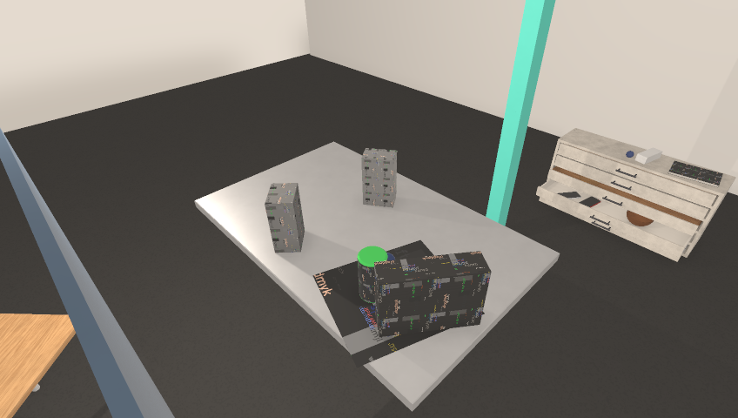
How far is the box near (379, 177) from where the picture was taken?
about 1.17 meters

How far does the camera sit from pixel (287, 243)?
about 1.05 meters

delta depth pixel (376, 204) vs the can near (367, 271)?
about 0.37 meters

